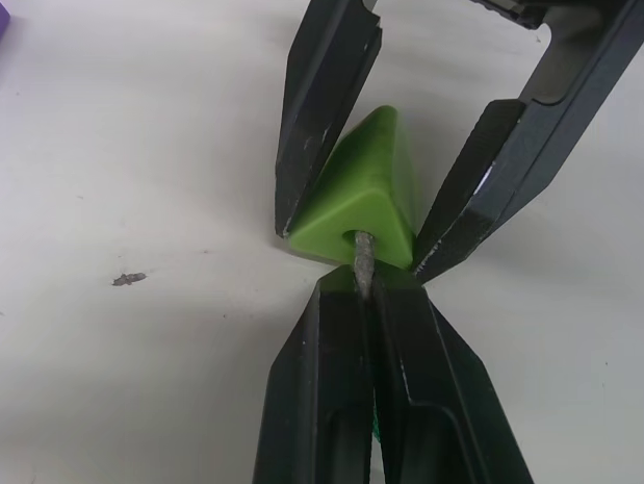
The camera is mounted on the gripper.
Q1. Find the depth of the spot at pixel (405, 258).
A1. 9.6cm.

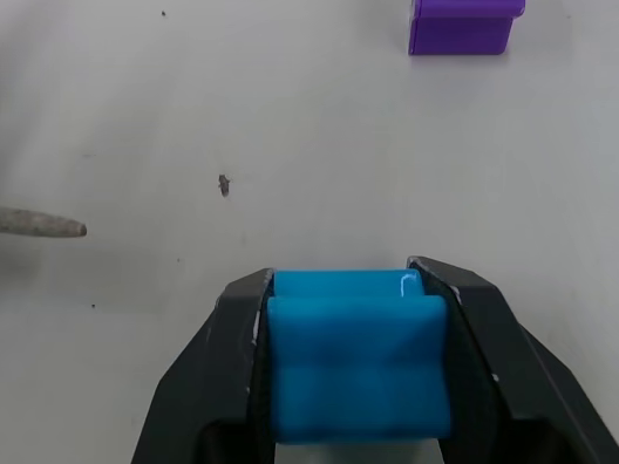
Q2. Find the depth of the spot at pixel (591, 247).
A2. 10.5cm.

